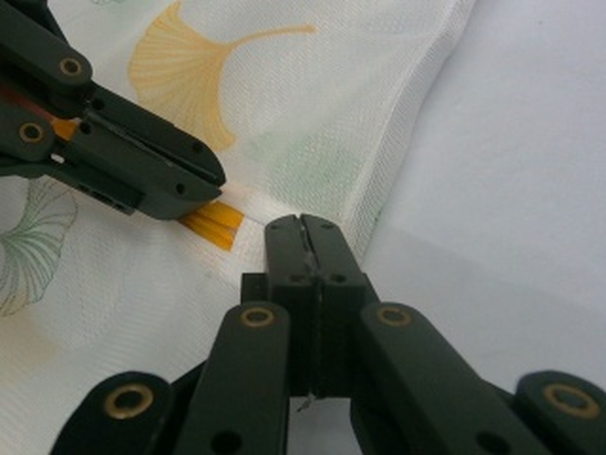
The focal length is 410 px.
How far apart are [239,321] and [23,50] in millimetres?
82

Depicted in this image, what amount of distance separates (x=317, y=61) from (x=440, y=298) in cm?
8.2

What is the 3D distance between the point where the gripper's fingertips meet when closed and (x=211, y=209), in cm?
3.0

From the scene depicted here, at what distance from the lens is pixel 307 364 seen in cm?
7.6

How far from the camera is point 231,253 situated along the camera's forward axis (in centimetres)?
10.3

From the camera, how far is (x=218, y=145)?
13.1 centimetres

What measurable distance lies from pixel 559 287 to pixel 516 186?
0.083ft

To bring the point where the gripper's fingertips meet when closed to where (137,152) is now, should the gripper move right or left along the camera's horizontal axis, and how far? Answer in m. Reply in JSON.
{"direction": "left", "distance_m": 0.041}

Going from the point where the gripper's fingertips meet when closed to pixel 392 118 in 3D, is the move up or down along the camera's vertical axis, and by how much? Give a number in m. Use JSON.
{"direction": "up", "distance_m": 0.039}

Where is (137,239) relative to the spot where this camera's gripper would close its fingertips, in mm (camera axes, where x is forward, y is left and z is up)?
(12, 50, 5)

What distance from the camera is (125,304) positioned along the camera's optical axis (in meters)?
0.12

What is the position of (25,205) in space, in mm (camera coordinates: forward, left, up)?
(135, 98, 8)

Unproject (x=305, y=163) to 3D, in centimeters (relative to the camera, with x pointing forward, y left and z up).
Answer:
(10.9, 0.0, 1.7)

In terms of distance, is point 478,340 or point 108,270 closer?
point 478,340

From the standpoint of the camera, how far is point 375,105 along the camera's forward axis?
0.394 ft

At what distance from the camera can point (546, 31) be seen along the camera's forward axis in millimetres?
119

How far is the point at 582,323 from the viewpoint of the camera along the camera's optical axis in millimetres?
92

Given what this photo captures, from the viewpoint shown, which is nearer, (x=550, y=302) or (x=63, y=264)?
(x=550, y=302)

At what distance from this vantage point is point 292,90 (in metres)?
0.13

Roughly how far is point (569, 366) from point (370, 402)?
0.05m

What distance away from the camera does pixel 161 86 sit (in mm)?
145

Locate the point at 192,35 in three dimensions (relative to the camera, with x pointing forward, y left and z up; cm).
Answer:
(15.1, 4.2, 7.2)

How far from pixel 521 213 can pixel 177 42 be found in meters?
0.13

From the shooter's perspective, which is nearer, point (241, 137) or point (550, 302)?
point (550, 302)

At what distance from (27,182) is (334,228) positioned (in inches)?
4.59
